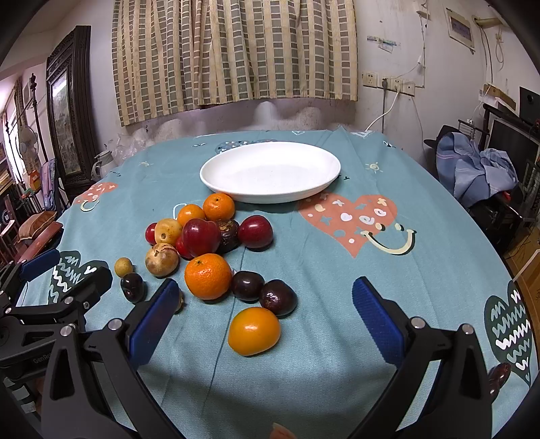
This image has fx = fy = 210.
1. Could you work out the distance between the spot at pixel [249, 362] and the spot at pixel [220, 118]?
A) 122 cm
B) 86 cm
A
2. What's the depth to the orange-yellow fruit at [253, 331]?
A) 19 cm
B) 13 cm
B
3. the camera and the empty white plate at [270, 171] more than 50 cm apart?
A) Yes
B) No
B
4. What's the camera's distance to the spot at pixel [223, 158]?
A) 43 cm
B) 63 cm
A
